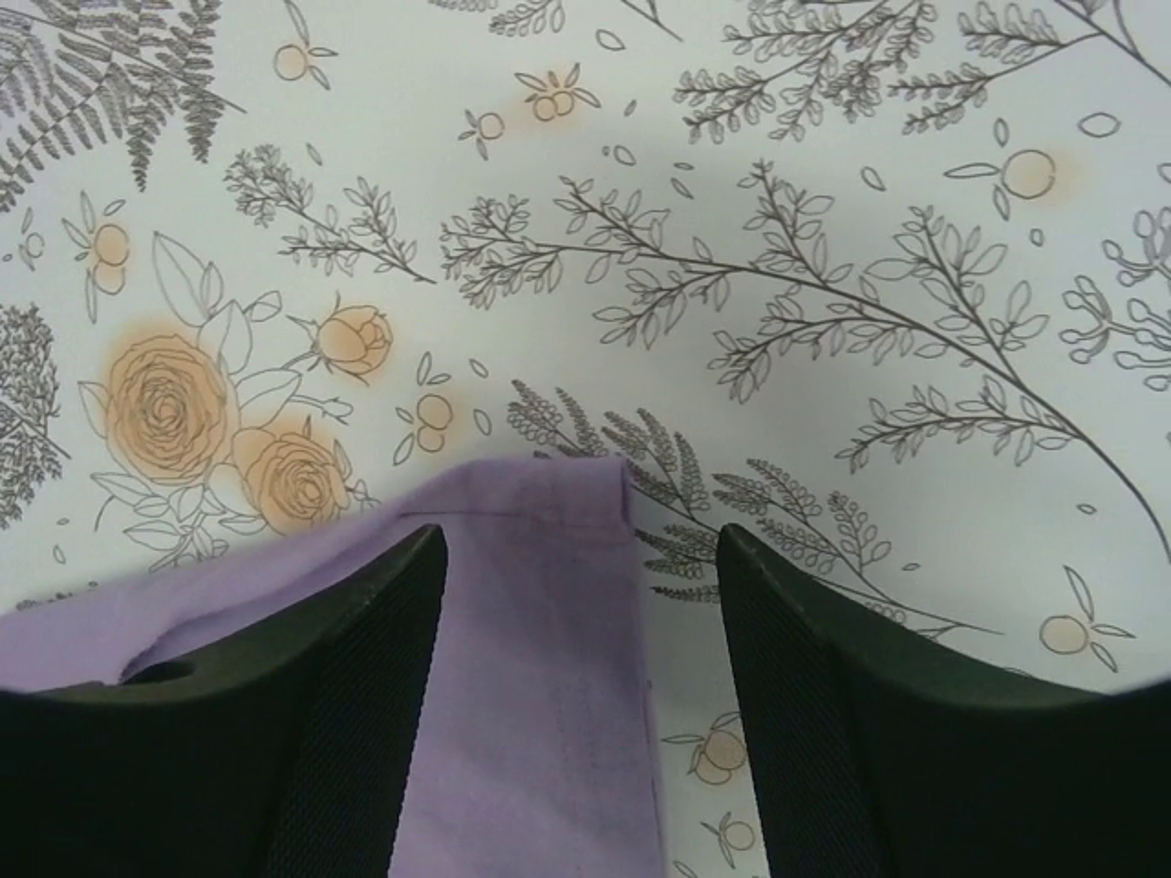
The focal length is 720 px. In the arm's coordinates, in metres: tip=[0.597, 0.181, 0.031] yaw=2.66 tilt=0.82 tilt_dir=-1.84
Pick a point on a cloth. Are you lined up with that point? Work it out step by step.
Cloth: pixel (535, 763)
Where the gripper would land, going straight down: (590, 530)
Offset right in the image ≈ -0.014 m
Offset up in the image ≈ -0.058 m
Image right, in the arm's axes = (cos(yaw), sin(yaw)) = (cos(2.66), sin(2.66)) = (-0.886, 0.463)
Image up, in the arm's axes = (-sin(yaw), cos(yaw)) = (-0.463, -0.886)
Move = offset right × image right + offset up × image up = -0.014 × (-0.886, 0.463) + (-0.058) × (-0.463, -0.886) = (0.039, 0.045) m
Goal = tip + move = (0.597, 0.181) + (0.039, 0.045) = (0.636, 0.226) m
Distance to move = √(0.039² + 0.045²) = 0.060 m
Lined up (within 0.02 m)? 0.060 ≥ 0.02, so no
